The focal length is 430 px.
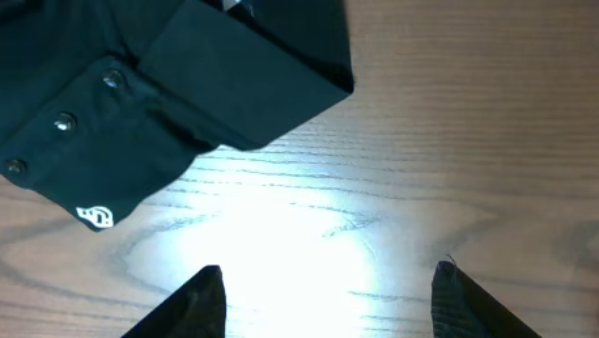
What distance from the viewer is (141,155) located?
25.6 centimetres

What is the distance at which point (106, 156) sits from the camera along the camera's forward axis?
252mm

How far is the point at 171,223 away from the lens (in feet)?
1.022

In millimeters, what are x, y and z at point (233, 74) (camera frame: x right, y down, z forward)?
(-36, -53, 235)

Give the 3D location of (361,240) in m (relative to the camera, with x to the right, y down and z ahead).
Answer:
(0.045, 0.050, 0.304)

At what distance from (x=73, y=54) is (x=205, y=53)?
6.7cm

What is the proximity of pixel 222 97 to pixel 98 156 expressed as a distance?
80 millimetres

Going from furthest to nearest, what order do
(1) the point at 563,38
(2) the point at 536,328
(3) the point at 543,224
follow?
(2) the point at 536,328, (3) the point at 543,224, (1) the point at 563,38

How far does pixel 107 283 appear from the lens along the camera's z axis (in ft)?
1.086

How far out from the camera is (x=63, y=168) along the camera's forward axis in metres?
0.252

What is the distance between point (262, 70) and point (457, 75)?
0.412 feet

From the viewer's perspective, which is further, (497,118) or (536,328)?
(536,328)

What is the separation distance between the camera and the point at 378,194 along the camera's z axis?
11.52 inches

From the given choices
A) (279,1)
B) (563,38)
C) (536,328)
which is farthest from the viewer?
(536,328)

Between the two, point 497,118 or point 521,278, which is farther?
point 521,278

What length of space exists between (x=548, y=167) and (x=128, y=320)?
1.072ft

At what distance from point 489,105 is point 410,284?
14.0 cm

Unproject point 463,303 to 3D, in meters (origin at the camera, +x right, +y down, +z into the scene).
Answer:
(0.029, 0.023, 0.074)

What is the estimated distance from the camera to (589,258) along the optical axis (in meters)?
0.295

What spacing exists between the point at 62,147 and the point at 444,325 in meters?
0.229

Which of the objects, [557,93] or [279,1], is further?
[557,93]

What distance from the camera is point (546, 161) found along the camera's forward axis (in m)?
0.276

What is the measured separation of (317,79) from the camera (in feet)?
0.800
